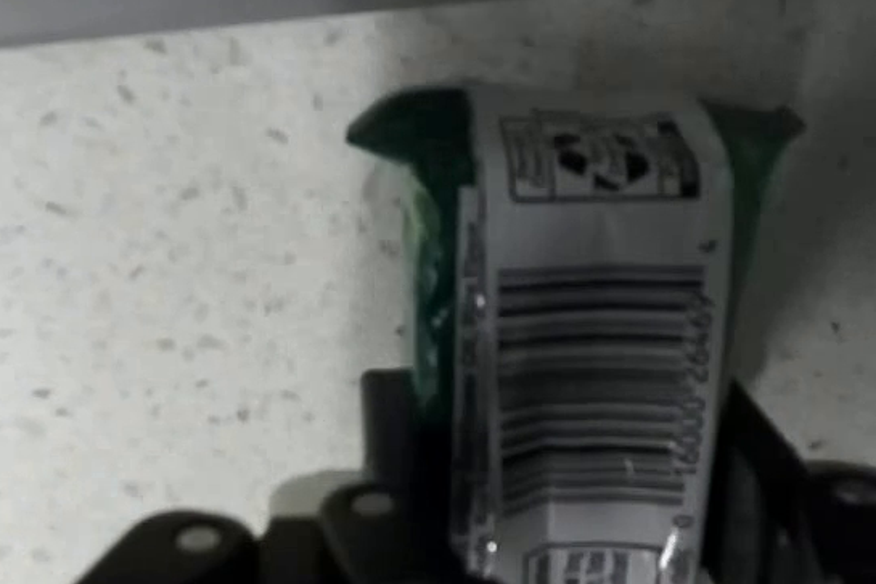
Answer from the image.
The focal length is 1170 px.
Operator: What's the distance to the barcode at (598,327) from the camera position?
a) 22 centimeters
b) 35 centimeters
c) 14 centimeters
Robot: c
